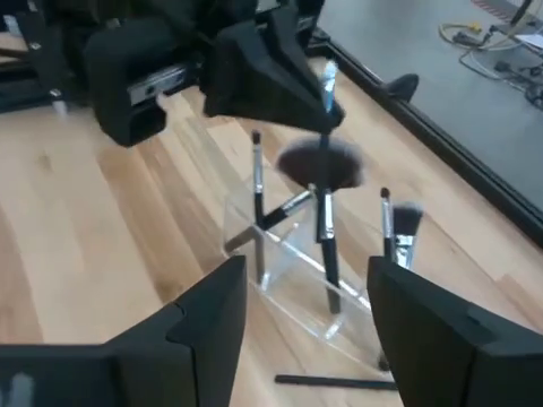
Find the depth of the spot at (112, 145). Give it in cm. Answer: 41.1 cm
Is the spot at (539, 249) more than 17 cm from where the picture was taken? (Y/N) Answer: Y
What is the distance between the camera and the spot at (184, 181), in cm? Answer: 39.6 cm
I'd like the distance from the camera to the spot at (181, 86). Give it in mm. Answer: 208 mm
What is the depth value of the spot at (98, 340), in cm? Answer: 27.9 cm
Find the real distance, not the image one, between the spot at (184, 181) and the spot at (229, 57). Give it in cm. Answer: 21.7 cm
